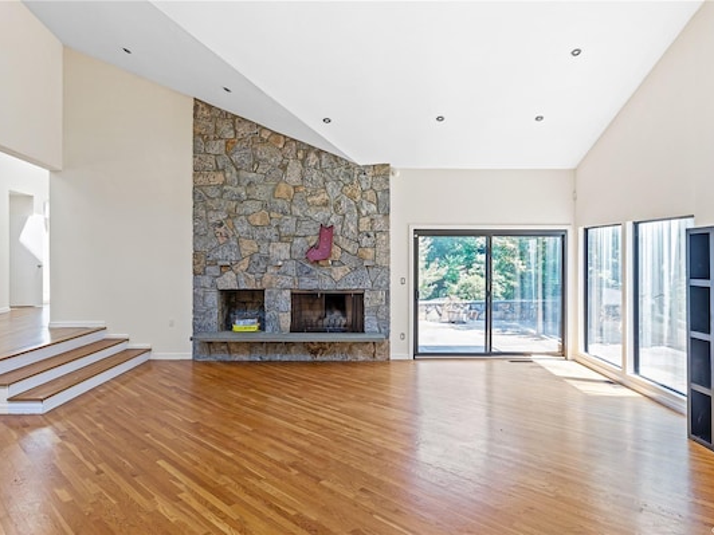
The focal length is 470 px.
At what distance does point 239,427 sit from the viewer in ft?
12.9

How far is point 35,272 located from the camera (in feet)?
29.2

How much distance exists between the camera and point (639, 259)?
5467mm

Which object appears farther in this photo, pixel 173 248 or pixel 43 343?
pixel 173 248

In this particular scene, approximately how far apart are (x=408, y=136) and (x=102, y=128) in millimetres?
4285

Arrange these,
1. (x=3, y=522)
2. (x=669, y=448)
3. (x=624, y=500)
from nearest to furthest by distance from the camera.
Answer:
1. (x=3, y=522)
2. (x=624, y=500)
3. (x=669, y=448)

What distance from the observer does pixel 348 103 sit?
5.40 meters

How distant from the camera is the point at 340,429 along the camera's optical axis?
394 cm

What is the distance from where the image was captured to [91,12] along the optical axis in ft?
15.7

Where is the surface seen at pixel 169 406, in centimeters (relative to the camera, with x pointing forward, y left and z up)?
(445, 183, -136)

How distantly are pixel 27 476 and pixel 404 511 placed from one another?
2.46m

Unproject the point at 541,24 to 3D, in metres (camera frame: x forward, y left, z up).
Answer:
(4.30, -1.65, 2.19)

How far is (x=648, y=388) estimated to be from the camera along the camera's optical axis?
5.14m

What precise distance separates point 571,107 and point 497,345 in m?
3.36

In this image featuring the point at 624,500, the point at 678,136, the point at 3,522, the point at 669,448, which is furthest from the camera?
the point at 678,136

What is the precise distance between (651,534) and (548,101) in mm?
4460

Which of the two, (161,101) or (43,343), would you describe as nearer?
(43,343)

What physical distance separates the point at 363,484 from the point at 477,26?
3.95m

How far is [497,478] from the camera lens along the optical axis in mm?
3120

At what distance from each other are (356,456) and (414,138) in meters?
4.17

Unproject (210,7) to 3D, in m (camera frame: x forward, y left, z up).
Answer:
(3.95, 1.27, 2.25)

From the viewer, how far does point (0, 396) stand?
4158 mm
